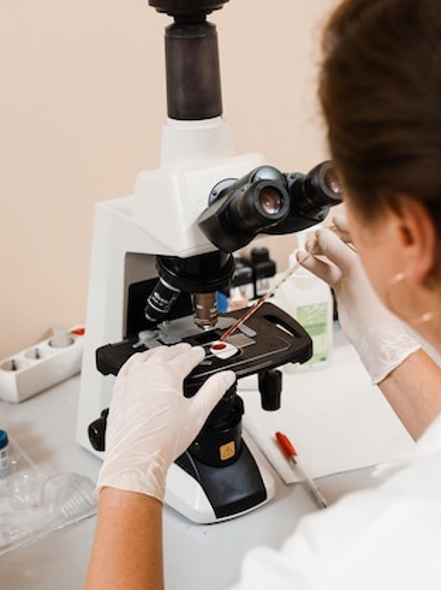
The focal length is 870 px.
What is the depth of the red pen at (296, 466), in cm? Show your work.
Edges: (277, 431), (322, 508)
Real size parallel to the image plane: about 13.5 cm
Size in the image = sqrt((322 - 277)^2 + (508 - 431)^2) = 89 px
Distance = focal length * real size / size in the image = 870 * 13.5 / 89 = 132.0 cm
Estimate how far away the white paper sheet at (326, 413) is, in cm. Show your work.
Edges: (256, 445), (384, 397)
Real size parallel to the image plane: about 22.5 cm
Size in the image = sqrt((384 - 256)^2 + (445 - 397)^2) = 137 px
Distance = focal length * real size / size in the image = 870 * 22.5 / 137 = 142.9 cm
